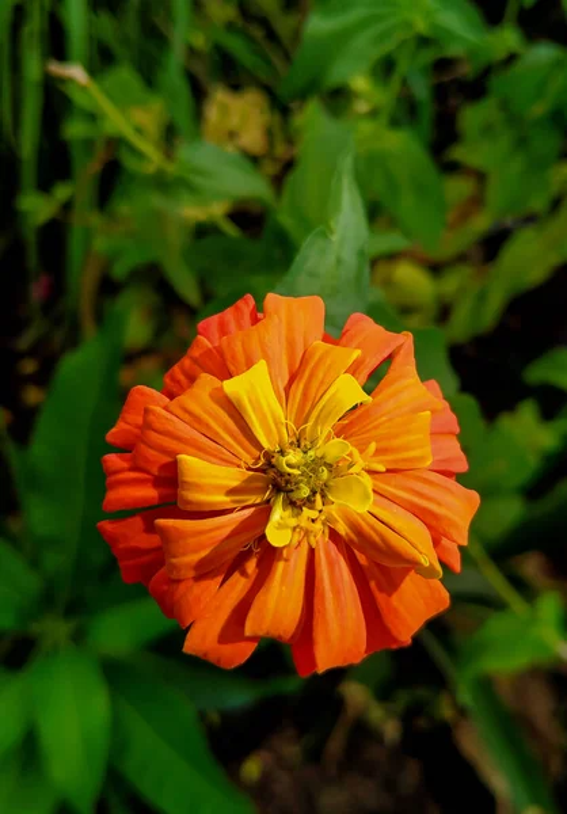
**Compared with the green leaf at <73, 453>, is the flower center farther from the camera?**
no

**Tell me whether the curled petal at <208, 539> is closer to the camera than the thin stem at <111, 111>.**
yes

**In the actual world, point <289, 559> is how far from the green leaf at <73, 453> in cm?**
I'd say 11.6 centimetres.

